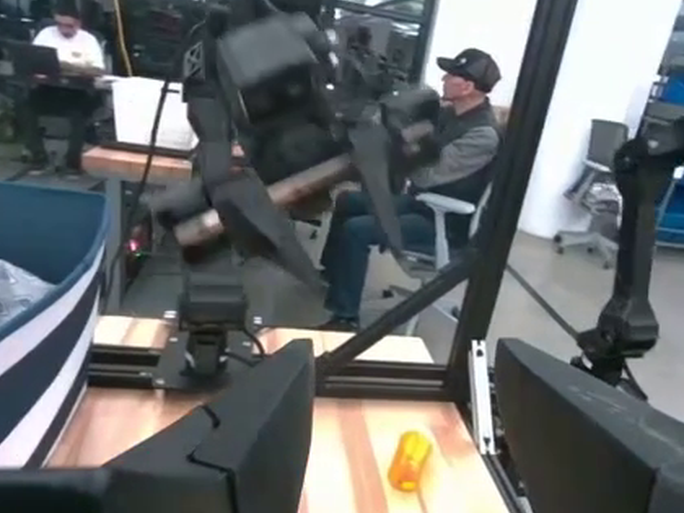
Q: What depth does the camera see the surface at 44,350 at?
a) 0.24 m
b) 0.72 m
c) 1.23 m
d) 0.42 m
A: d
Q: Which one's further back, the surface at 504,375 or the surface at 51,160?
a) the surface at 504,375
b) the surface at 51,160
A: b
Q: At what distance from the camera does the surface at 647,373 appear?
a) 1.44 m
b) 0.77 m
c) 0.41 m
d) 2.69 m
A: d
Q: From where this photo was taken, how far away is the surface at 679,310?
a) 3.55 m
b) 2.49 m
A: a
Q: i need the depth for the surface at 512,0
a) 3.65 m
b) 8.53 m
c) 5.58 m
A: a
